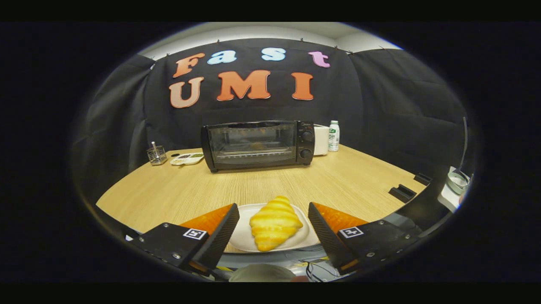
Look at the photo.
Tell which is farther away: the white sectioned dish at (x=187, y=158) or the white plate at (x=242, y=233). The white sectioned dish, it's more distant.
Tell which is farther away: the small bottle at (x=334, y=135) or the wooden table at (x=176, y=190). The small bottle, it's more distant.
Tell which is farther away: the surface at (x=248, y=80) or the black toaster oven at (x=258, y=145). The surface at (x=248, y=80), it's more distant.
